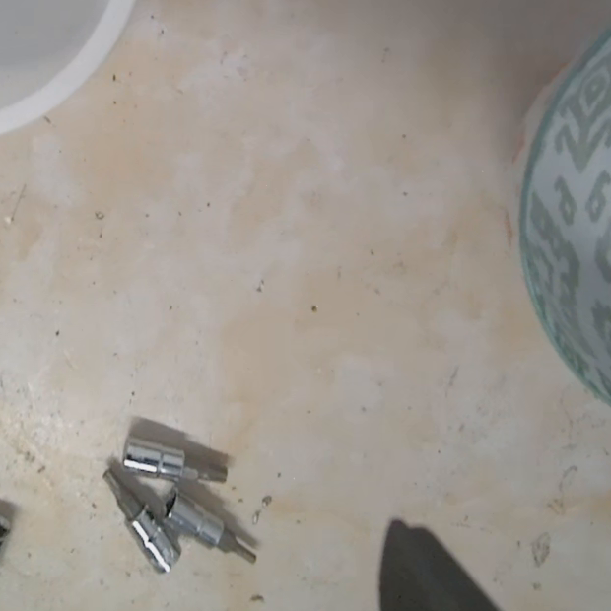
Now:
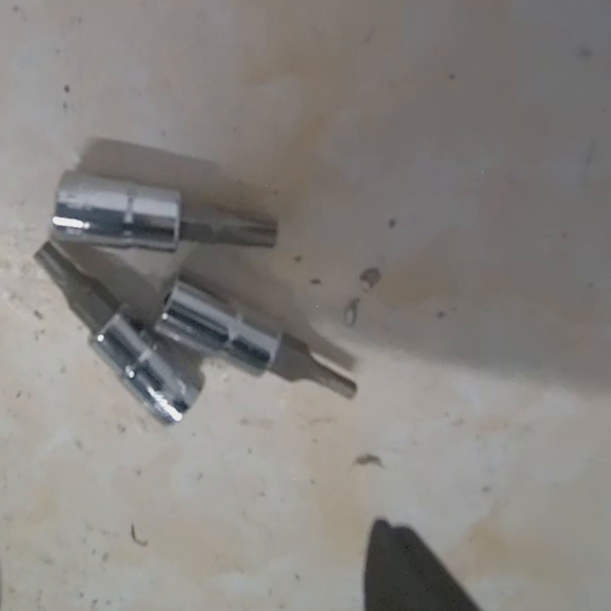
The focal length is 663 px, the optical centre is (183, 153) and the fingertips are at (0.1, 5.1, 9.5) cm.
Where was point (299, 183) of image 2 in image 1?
[238, 451]
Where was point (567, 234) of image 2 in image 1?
[355, 487]
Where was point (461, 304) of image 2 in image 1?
[308, 517]
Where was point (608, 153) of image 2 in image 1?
[373, 453]
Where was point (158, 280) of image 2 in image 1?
[161, 493]
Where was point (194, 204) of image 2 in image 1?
[190, 458]
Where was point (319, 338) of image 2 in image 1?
[241, 530]
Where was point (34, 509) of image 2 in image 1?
out of view
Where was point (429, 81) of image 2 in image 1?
[300, 412]
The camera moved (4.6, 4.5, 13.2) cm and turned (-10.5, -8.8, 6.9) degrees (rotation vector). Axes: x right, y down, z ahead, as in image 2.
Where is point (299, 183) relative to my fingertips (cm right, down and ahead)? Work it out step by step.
In image 1: (238, 451)
Lens distortion: small, but non-square pixels can throw off triangulation
Estimated depth ≈ 11.2 cm
Right of the camera = (x − centre x) × depth / focal length = (299 − 183) × 11.2 / 663 = 2.0 cm
Down from the camera = (y − centre y) × depth / focal length = (183 − 153) × 11.2 / 663 = 0.5 cm
From the fingertips = (right, down, depth) − fingertips = (2.0, 0.5, 11.2) − (0.1, 5.1, 9.5) = (1.9, -4.6, 1.7) cm
Would the fingertips close on that exact spot? no
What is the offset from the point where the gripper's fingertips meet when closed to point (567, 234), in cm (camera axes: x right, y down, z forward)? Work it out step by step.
In image 1: (355, 487)
Lens distortion: small, but non-square pixels can throw off triangulation
Estimated depth ≈ 10.8 cm
Right of the camera = (x − centre x) × depth / focal length = (567 − 183) × 10.8 / 663 = 6.3 cm
Down from the camera = (y − centre y) × depth / focal length = (234 − 153) × 10.8 / 663 = 1.3 cm
From the fingertips = (right, down, depth) − fingertips = (6.3, 1.3, 10.8) − (0.1, 5.1, 9.5) = (6.2, -3.8, 1.3) cm
Would the fingertips close on that exact spot? no
